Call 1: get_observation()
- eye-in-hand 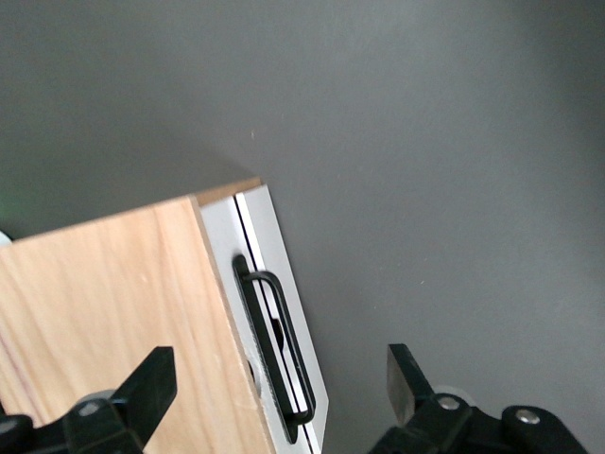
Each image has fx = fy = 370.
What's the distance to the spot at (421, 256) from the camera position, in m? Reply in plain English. The depth is 0.479 metres.
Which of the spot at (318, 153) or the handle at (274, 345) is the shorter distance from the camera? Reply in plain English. Going with the handle at (274, 345).
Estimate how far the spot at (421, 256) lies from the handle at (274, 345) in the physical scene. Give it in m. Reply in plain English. Somewhere around 0.224 metres.
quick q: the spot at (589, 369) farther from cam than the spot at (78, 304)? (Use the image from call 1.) yep
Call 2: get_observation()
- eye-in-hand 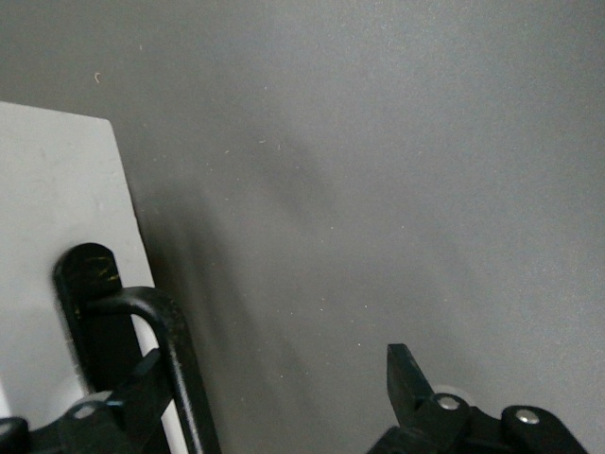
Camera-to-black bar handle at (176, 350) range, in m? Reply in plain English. I'd say 0.132 metres.
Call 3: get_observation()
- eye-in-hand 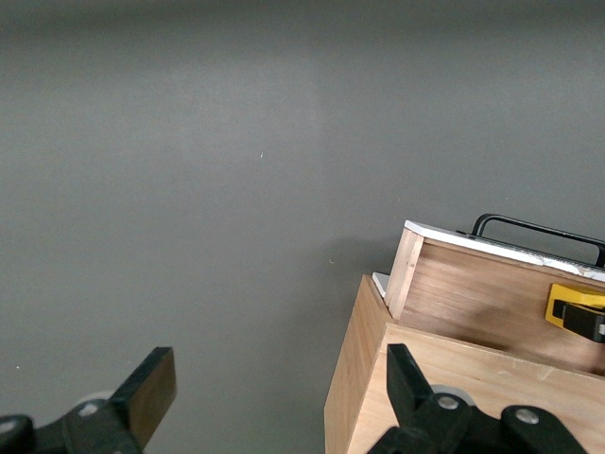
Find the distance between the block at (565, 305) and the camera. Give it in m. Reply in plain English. Somewhere near 0.443 metres.
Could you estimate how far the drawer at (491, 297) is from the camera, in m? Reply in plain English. It's about 0.479 metres away.
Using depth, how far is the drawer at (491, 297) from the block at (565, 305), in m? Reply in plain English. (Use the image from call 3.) About 0.082 metres.
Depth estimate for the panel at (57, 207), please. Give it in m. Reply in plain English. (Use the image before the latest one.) Estimated at 0.131 metres.
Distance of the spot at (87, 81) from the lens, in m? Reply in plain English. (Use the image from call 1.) Close to 0.496 metres.
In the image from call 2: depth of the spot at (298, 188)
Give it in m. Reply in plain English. The camera is 0.275 metres from the spot at (298, 188).
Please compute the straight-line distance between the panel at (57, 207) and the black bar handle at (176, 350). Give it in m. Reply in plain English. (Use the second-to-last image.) The distance is about 0.067 metres.
